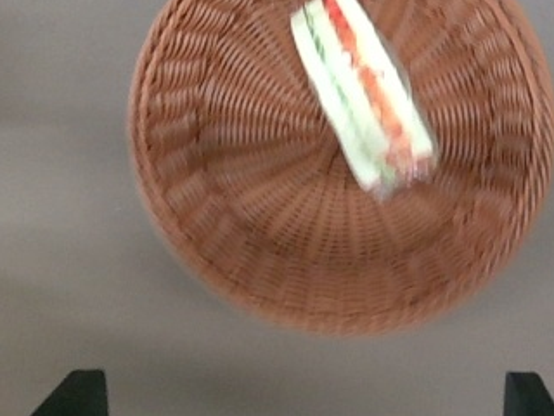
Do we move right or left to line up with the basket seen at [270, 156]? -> Hmm, left.
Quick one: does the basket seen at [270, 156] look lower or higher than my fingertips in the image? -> In the image, the basket seen at [270, 156] appears higher than the fingertips.
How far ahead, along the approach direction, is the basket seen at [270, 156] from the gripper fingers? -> 13.7in in the pointing direction.
